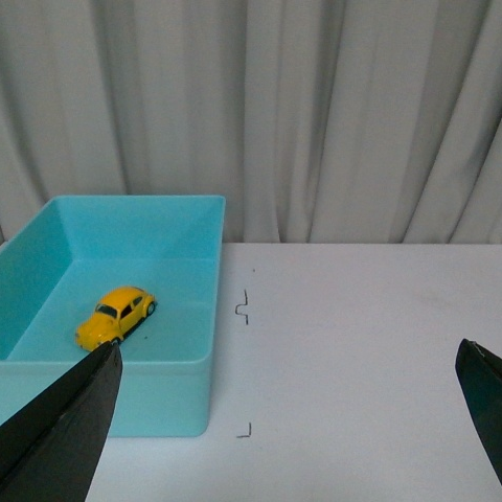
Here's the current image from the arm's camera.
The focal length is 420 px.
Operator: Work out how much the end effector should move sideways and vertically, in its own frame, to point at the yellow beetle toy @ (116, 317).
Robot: Shift 14.0 cm to the left and 19.9 cm down.
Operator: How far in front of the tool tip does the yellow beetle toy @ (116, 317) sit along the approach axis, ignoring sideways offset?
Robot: About 26.4 cm.
